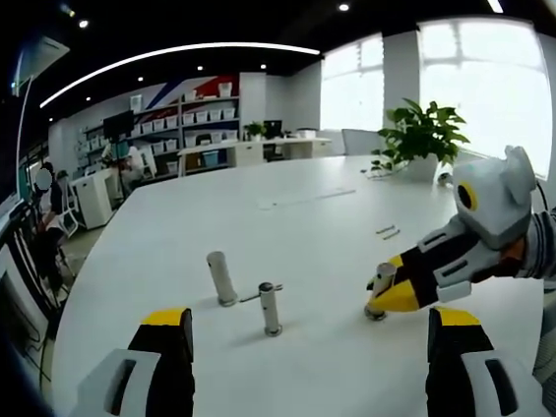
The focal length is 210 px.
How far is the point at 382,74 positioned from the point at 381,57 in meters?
0.326

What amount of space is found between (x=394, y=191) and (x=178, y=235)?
61.5 centimetres

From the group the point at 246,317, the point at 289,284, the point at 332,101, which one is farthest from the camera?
the point at 332,101

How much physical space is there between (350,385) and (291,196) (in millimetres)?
484

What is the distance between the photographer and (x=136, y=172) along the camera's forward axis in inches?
127.38

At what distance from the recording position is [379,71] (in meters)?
2.524

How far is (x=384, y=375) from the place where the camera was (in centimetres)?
11.9

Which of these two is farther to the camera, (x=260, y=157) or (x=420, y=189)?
(x=260, y=157)

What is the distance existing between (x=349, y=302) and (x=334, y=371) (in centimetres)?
9.0

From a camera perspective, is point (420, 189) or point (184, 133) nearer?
point (420, 189)

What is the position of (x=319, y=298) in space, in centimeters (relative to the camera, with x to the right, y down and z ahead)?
(4.6, 10.5, 22.3)

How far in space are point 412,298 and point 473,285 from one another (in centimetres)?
17.1

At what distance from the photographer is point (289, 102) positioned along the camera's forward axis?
17.249ft

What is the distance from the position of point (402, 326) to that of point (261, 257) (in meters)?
0.218

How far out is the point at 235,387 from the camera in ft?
0.413

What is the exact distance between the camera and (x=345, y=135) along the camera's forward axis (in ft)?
4.415

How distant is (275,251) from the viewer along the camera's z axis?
323 millimetres

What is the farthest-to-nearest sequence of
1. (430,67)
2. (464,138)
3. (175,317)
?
(430,67)
(464,138)
(175,317)

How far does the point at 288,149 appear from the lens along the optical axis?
3.906 meters

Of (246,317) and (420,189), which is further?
(420,189)

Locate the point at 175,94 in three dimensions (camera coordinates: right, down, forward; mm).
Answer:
(-2737, -2936, 4373)

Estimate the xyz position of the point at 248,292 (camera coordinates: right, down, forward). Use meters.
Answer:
(-0.038, 0.102, 0.240)

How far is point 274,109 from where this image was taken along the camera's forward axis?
5.190 metres
